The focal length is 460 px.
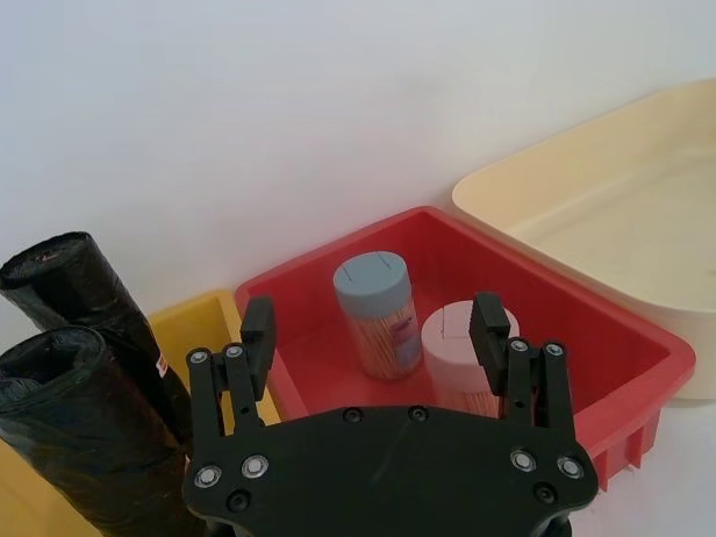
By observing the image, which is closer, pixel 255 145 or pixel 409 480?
pixel 409 480

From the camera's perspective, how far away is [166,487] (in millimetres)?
177

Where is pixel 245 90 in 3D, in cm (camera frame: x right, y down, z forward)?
(-7.8, -12.4, 31.8)

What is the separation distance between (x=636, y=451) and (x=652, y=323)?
6.9 centimetres

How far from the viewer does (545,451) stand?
10.1 cm

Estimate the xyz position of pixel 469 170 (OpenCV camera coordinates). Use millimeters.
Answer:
(105, -93, 433)

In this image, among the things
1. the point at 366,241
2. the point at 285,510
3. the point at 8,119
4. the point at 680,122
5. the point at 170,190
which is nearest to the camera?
the point at 285,510

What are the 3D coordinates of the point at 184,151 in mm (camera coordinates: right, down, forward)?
(-119, -80, 313)

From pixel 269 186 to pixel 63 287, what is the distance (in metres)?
0.163

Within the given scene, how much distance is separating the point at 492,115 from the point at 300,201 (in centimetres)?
20.0

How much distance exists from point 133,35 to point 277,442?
27.6 cm

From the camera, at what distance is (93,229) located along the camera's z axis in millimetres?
303

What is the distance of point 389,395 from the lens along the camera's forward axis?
0.325 meters

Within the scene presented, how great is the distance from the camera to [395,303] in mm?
298

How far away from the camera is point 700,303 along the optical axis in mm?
339

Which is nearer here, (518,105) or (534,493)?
(534,493)

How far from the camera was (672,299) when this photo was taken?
350 mm

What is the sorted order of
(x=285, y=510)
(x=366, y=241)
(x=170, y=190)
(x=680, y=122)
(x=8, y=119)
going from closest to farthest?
(x=285, y=510) → (x=8, y=119) → (x=170, y=190) → (x=366, y=241) → (x=680, y=122)

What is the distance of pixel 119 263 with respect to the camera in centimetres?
31.7

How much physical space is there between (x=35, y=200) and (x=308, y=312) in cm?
20.7

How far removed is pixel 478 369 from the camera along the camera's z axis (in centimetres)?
22.0

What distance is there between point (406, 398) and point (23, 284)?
0.771 feet

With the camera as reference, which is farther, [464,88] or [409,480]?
[464,88]
